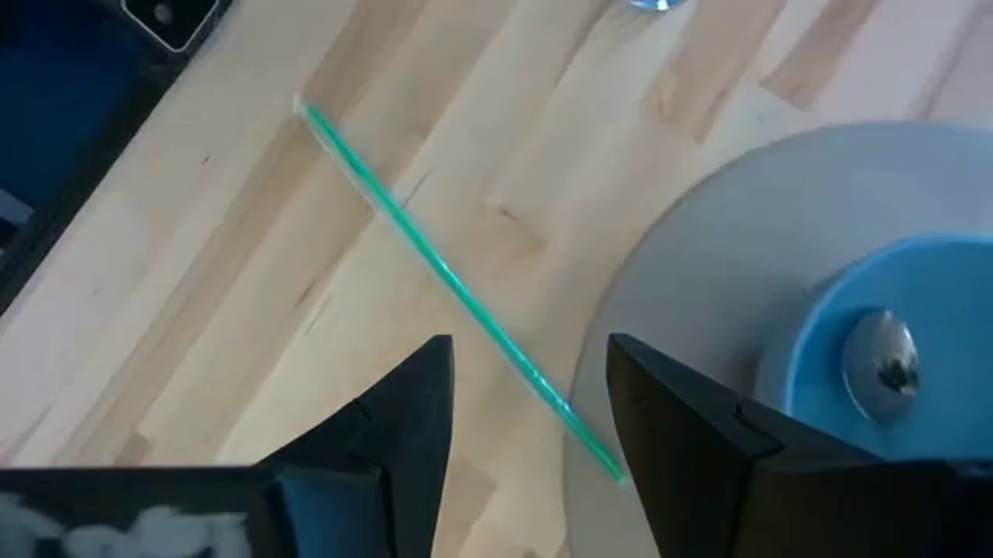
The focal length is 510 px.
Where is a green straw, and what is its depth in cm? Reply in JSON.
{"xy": [435, 265], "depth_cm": 26.9}
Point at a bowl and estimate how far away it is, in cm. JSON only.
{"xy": [899, 335], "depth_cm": 24.2}
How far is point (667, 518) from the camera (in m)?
0.081
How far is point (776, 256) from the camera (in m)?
0.272
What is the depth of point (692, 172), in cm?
27.8
